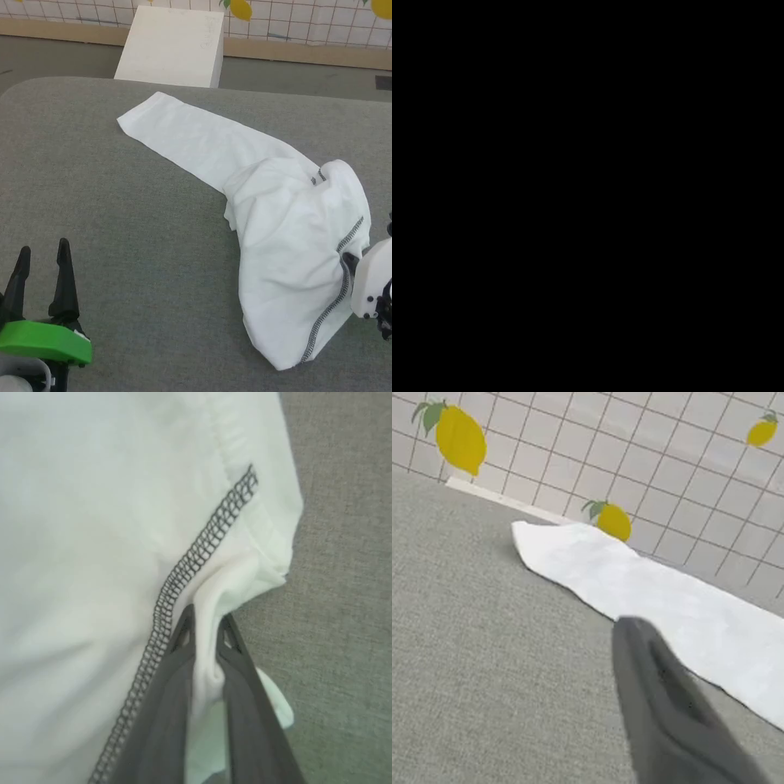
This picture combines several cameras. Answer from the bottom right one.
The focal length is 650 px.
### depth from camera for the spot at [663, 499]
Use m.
~0.974 meters

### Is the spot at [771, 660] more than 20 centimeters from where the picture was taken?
Yes

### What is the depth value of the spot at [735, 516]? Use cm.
~98.2 centimeters

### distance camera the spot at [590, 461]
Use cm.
~94.9 centimeters

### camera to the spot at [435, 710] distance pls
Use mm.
~263 millimeters

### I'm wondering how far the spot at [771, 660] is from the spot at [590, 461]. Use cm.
~60.8 centimeters

